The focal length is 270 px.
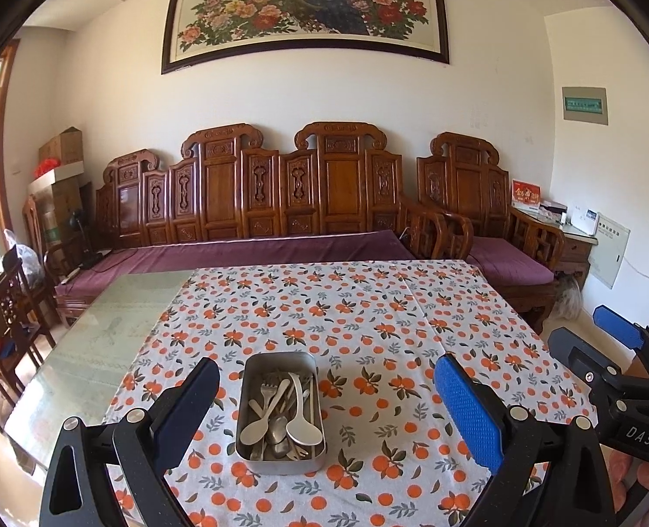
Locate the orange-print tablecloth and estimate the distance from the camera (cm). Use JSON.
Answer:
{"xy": [372, 318], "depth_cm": 62.7}

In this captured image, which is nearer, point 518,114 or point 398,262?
point 398,262

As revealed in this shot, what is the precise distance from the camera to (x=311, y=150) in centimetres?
142.9

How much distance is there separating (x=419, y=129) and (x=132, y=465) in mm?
1755

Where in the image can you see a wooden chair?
(6,318)

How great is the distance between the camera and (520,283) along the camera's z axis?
100.7cm

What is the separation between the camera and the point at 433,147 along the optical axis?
1.434m

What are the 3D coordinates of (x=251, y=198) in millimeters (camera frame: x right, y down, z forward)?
(-418, -380, 1471)

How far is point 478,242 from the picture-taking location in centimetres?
137.7

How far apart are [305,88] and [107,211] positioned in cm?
158.0

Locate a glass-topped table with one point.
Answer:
(93, 344)

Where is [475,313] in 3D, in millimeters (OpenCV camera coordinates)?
(406, 128, 629)

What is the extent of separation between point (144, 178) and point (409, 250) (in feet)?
5.545

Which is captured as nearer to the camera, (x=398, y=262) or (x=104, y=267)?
(x=398, y=262)

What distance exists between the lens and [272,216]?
4.901 feet

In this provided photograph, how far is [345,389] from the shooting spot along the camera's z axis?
438 millimetres

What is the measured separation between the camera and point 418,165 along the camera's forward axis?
4.791 ft

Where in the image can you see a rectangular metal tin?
(280, 459)

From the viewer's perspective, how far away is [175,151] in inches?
55.41

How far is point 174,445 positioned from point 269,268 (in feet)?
2.726

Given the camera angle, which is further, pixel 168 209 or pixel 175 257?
pixel 168 209
